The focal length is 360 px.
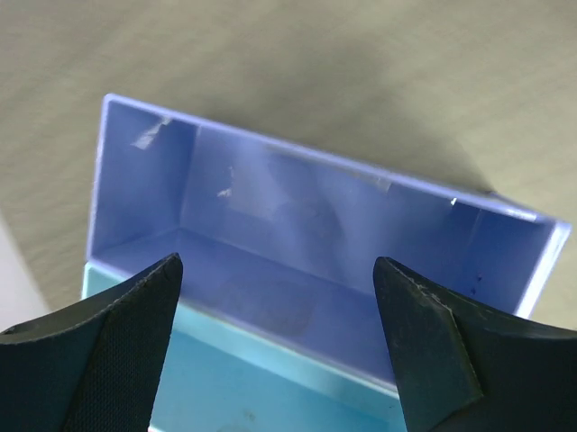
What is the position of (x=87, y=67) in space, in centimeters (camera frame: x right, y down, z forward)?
(-12.9, -9.6, 22.4)

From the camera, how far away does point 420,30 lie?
0.164 meters

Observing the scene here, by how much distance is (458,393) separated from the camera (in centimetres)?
8.1

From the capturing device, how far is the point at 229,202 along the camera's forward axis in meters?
0.212

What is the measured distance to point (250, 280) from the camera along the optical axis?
0.594 ft

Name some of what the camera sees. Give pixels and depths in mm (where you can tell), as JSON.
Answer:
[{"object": "light blue tray", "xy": [271, 388]}, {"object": "purple tray", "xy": [315, 226], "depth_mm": 199}]

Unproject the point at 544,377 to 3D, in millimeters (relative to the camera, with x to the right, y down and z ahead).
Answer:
(41, 26, 57)

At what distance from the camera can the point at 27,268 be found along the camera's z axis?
281 millimetres

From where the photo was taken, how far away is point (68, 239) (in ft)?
0.852

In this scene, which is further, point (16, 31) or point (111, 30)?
point (16, 31)

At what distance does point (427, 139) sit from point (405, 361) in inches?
4.24

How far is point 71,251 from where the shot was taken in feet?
0.857

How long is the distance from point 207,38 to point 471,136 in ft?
0.487

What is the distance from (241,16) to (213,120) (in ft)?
0.187

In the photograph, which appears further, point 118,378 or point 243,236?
point 243,236

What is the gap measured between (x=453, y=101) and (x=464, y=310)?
0.382ft

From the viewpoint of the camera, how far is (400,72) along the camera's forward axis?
171 millimetres

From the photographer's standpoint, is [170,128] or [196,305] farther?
[170,128]
